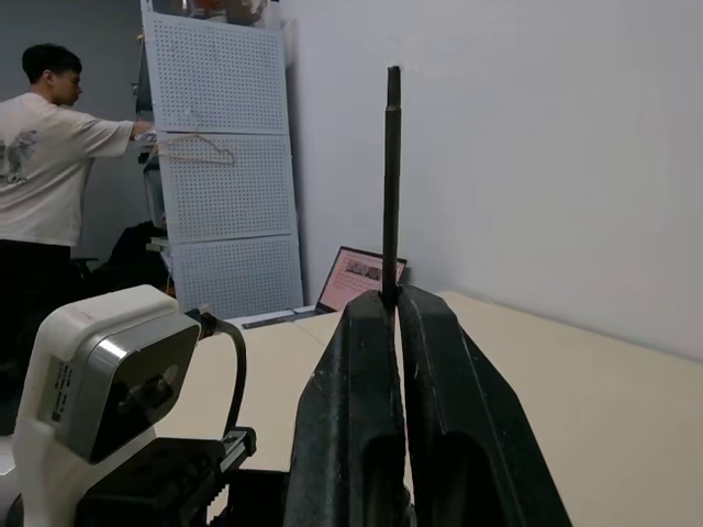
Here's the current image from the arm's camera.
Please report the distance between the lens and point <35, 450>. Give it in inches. Approx. 5.1 inches
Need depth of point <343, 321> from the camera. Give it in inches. Approx. 3.3 inches
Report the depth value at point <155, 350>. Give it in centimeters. Approx. 13.5 centimeters
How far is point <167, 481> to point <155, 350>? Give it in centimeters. Approx. 4.7 centimeters
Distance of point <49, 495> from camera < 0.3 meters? Yes
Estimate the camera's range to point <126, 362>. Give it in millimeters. Approx. 125 millimeters
